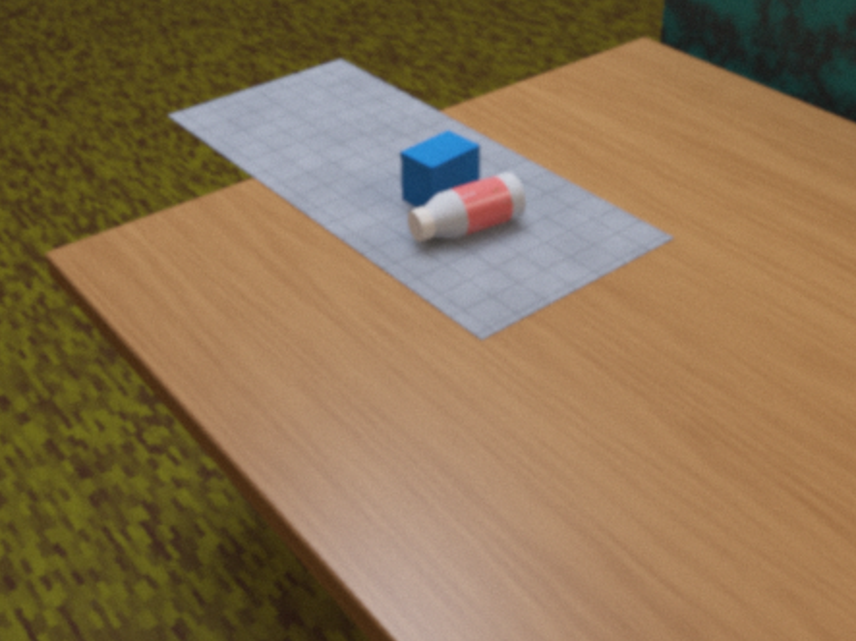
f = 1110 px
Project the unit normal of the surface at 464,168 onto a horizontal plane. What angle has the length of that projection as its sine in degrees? 90°
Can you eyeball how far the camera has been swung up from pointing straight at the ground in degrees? 53°
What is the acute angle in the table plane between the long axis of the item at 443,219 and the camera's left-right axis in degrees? 30°
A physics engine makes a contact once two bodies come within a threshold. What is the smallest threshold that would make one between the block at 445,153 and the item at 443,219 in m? 0.015 m
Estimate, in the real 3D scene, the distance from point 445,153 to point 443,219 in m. 0.087 m
